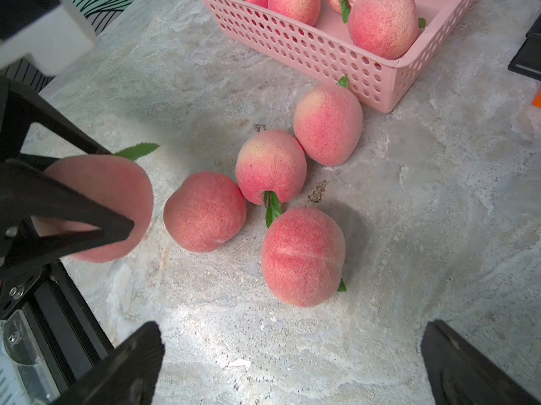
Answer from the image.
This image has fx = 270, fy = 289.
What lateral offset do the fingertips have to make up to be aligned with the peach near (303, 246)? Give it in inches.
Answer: right: 0.5 in
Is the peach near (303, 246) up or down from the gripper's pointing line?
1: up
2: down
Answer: 2
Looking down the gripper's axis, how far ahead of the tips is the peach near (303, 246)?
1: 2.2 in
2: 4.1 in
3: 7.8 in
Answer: 2
